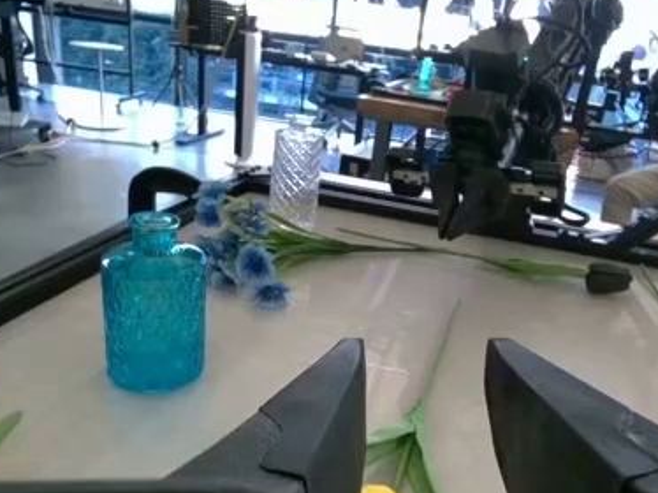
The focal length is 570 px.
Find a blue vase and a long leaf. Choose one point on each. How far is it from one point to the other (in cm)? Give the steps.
Blue vase: pixel (153, 268), depth ~ 34.3 cm
Long leaf: pixel (424, 485), depth ~ 31.3 cm
Gap across the image ~ 20.0 cm
Depth gap = 34.3 - 31.3 = 3.0 cm
Straight-line distance = sqrt(gap across the image**2 + depth gap**2) = sqrt(20.0**2 + 3.0**2) = 20.2 cm
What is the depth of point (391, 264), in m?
0.61
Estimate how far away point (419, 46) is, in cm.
384.1
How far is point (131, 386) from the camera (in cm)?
36.1
